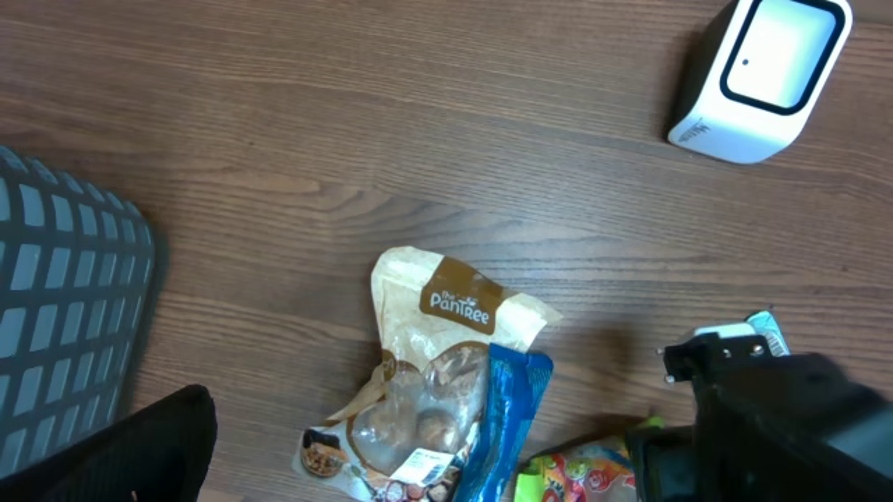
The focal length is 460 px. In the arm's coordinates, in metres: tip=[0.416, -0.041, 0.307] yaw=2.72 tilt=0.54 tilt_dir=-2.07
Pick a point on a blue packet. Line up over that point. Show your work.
Blue packet: at (519, 370)
Going straight down, the gripper lands at: (429, 323)
Gap right in the image: about 0.076 m
Gap up in the image: about -0.039 m
Image right, in the arm's axes = (cos(yaw), sin(yaw)) = (cos(2.72), sin(2.72)) = (-0.912, 0.409)
Image up, in the arm's axes = (-sin(yaw), cos(yaw)) = (-0.409, -0.912)
Move = gap right * image right + gap up * image up = 0.076 * (-0.912, 0.409) + (-0.039) * (-0.409, -0.912) = (-0.053, 0.067) m
Target = tip + move = (0.416, -0.041) + (-0.053, 0.067) = (0.363, 0.026) m
Length of the move = sqrt((-0.053)^2 + 0.067^2) = 0.085 m
Already lined up (within 0.02 m)? 0.085 >= 0.02, so no
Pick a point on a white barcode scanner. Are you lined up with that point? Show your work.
White barcode scanner: at (770, 46)
Going straight down, the gripper lands at: (429, 323)
Gap right in the image: about 0.264 m
Gap up in the image: about 0.220 m
Image right, in the arm's axes = (cos(yaw), sin(yaw)) = (cos(2.72), sin(2.72)) = (-0.912, 0.409)
Image up, in the arm's axes = (-sin(yaw), cos(yaw)) = (-0.409, -0.912)
Move = gap right * image right + gap up * image up = 0.264 * (-0.912, 0.409) + 0.220 * (-0.409, -0.912) = (-0.331, -0.093) m
Target = tip + move = (0.416, -0.041) + (-0.331, -0.093) = (0.085, -0.134) m
Length of the move = sqrt((-0.331)^2 + (-0.093)^2) = 0.344 m
Lined up (within 0.02 m)? 0.344 >= 0.02, so no
